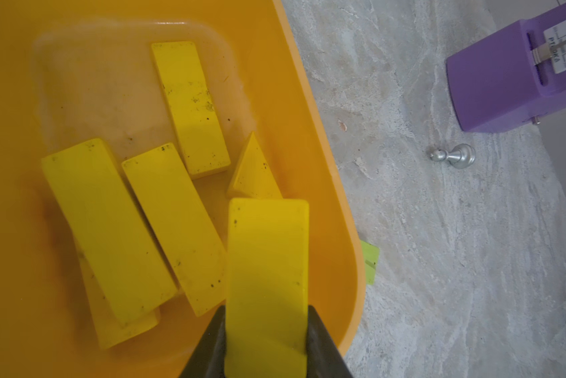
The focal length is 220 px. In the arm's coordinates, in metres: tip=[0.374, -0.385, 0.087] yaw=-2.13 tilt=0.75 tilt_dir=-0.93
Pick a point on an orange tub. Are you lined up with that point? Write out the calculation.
Orange tub: at (8, 79)
Going straight down, the gripper lands at: (269, 313)
Offset right in the picture ~ -0.127 m
Offset up in the picture ~ 0.105 m
Picture right, in the arm's axes = (cos(yaw), sin(yaw)) = (cos(-2.13), sin(-2.13)) = (-0.531, -0.848)
Picture up, in the arm's axes = (-sin(yaw), cos(yaw)) = (0.848, -0.531)
Move = offset right * picture right + offset up * picture up = -0.127 * (-0.531, -0.848) + 0.105 * (0.848, -0.531) = (0.156, 0.052) m
New position = tip + move = (0.374, -0.385) + (0.156, 0.052) = (0.530, -0.333) m
Distance to move = sqrt(0.156**2 + 0.052**2) = 0.164 m
Lined up (within 0.02 m)? 0.164 >= 0.02, so no
